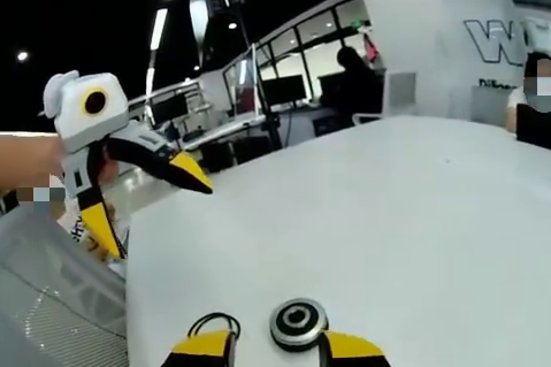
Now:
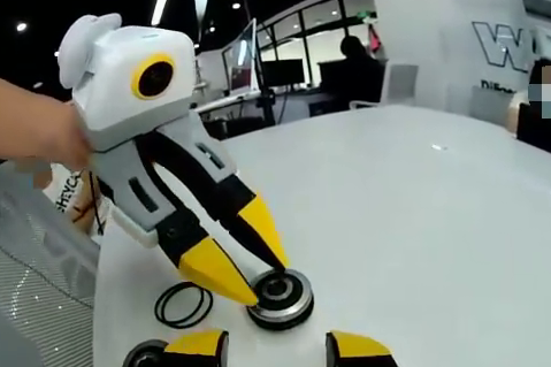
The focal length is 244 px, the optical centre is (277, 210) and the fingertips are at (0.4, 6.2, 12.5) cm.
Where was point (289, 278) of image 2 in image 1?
[306, 307]
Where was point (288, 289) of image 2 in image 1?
[306, 317]
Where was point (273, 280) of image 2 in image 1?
[292, 309]
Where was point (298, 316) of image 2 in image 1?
[315, 339]
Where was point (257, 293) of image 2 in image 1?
[278, 321]
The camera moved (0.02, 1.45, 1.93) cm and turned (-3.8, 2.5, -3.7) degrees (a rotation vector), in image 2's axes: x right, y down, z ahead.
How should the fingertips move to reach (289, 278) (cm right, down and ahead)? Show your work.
In image 1: (306, 307)
Lens distortion: too large to triangulate
Depth by eye ≈ 15.0 cm
Right of the camera = (x - centre x) · depth / focal length = (289 - 277) · 15.0 / 244 = 0.7 cm
Down from the camera = (y - centre y) · depth / focal length = (278 - 210) · 15.0 / 244 = 4.2 cm
From the fingertips = (right, down, depth) - fingertips = (0.7, 4.2, 15.0) - (0.4, 6.2, 12.5) = (0.3, -2.0, 2.5) cm
Would the fingertips close on that exact spot? no
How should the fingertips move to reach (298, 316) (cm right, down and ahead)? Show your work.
In image 1: (315, 339)
Lens distortion: too large to triangulate
Depth by eye ≈ 13.1 cm
Right of the camera ≈ 1.2 cm
Down from the camera ≈ 6.1 cm
From the fingertips = (right, down, depth) - fingertips = (1.2, 6.1, 13.1) - (0.4, 6.2, 12.5) = (0.8, -0.1, 0.6) cm
Would the fingertips close on that exact spot? maybe
